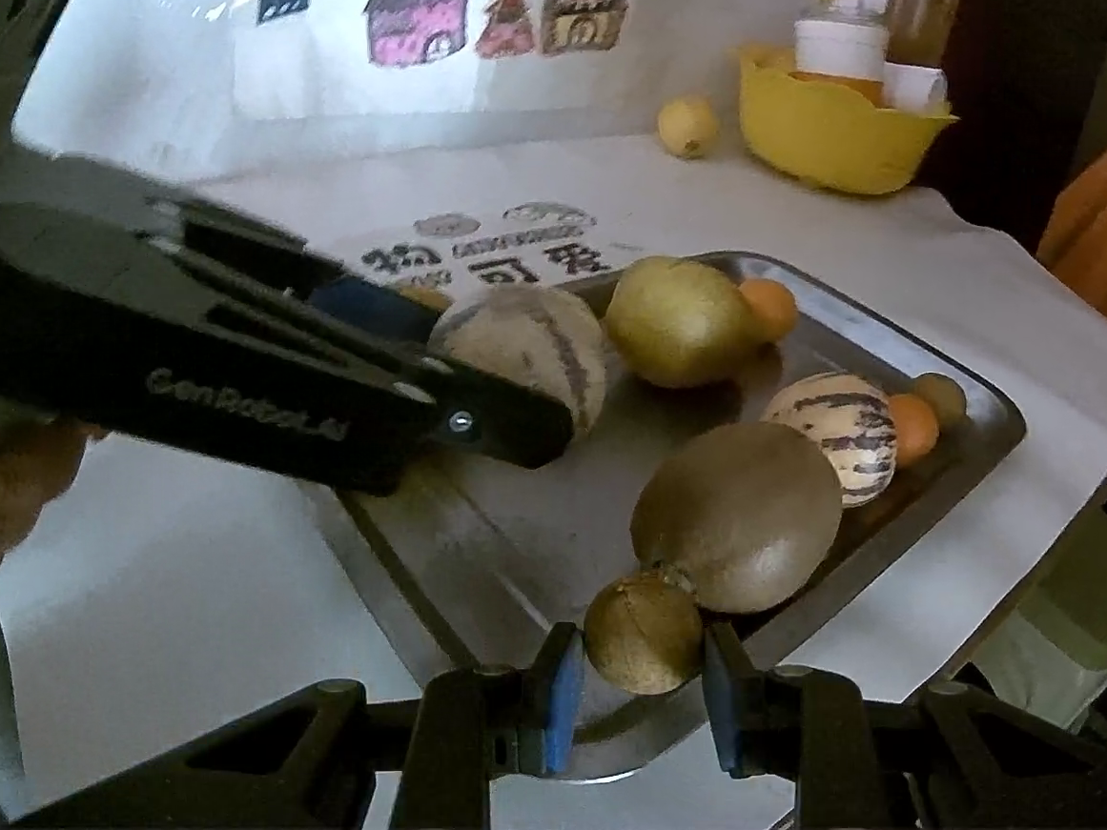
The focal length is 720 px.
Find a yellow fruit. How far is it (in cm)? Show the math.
Position in the image: (683, 323)
Edge pixels: (637, 261), (720, 380)
Size in pixels = sqrt((720 - 637)^2 + (380 - 261)^2) = 145 px
True size ≈ 6.1 cm
Distance from the camera = focal length * true size / size in pixels = 720 * 6.1 / 145 = 30.3 cm
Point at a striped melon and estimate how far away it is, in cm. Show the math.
Position in the image: (529, 352)
Edge pixels: (473, 301), (607, 387)
Size in pixels = sqrt((607 - 473)^2 + (387 - 301)^2) = 159 px
True size ≈ 4.2 cm
Distance from the camera = focal length * true size / size in pixels = 720 * 4.2 / 159 = 19.0 cm
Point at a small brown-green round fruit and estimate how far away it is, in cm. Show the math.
Position in the image: (643, 638)
Edge pixels: (630, 575), (657, 695)
Size in pixels = sqrt((657 - 630)^2 + (695 - 575)^2) = 123 px
True size ≈ 2.5 cm
Distance from the camera = focal length * true size / size in pixels = 720 * 2.5 / 123 = 14.6 cm
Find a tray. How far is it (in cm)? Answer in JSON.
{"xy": [976, 404], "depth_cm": 32.6}
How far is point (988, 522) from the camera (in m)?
0.275
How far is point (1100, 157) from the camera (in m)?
0.644
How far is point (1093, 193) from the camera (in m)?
0.671
